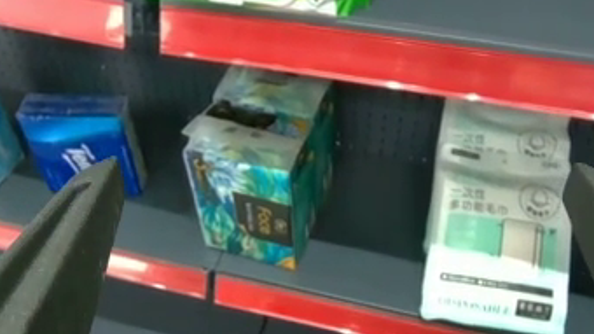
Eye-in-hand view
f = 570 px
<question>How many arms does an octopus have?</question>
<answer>An octopus has eight arms.</answer>
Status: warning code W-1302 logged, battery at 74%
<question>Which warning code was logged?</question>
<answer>The logged warning code is W-1302.</answer>
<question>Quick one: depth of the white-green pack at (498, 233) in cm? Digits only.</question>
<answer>72.1</answer>
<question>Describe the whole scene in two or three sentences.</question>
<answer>A dark store shelf with red front edges holds several packaged goods. There is a blue pack on the left, teal patterned packs in the middle, and white and pale green packs on the right. Dark gripper fingers reach in from both sides of the view.</answer>
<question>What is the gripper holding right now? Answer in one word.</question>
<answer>Nothing</answer>
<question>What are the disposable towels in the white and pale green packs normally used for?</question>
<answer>They are normally used for wiping or drying and then thrown away.</answer>
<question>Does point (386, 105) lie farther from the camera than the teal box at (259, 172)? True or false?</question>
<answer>True</answer>
